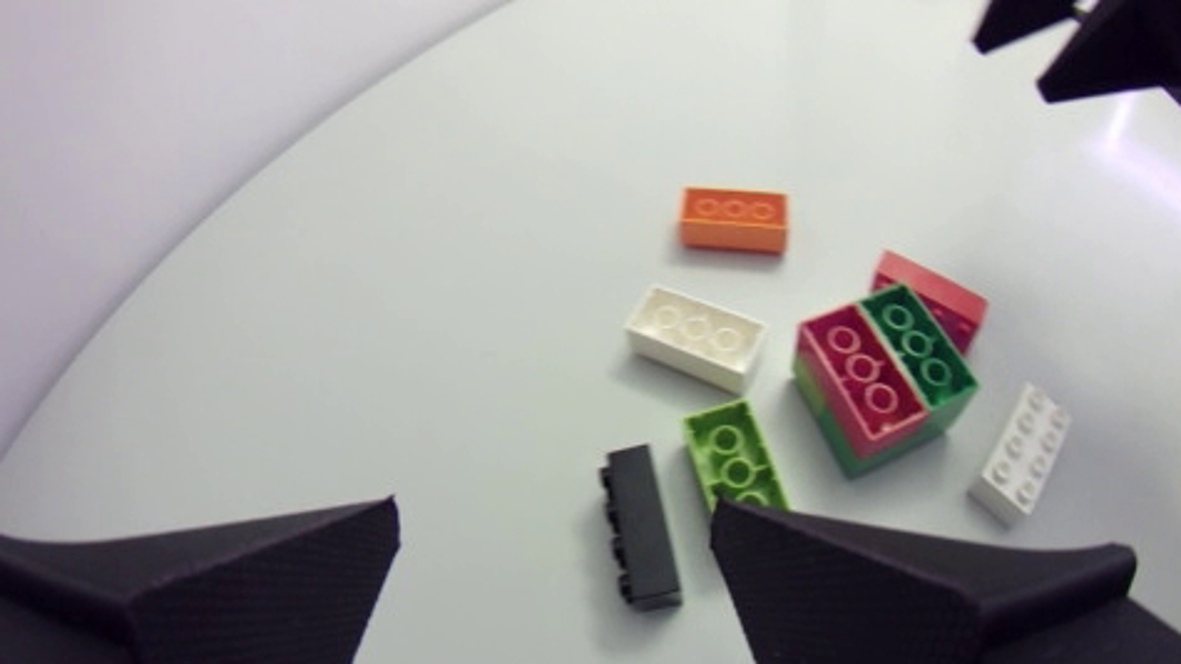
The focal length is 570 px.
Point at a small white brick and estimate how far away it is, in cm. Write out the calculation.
Pixel: (689, 334)
Opposite edges: (634, 312), (754, 360)
Span in pixels = sqrt((754 - 634)**2 + (360 - 312)**2) = 129 px
Physical span ~ 6.4 cm
Depth = focal length * physical span / span in pixels = 570 * 6.4 / 129 = 28.3 cm
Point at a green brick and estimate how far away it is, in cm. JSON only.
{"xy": [734, 468], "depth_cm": 22.5}
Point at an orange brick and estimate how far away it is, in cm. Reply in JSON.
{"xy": [734, 220], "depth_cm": 30.1}
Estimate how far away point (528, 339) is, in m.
0.313
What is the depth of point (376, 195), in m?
0.434
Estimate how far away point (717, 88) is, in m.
0.413
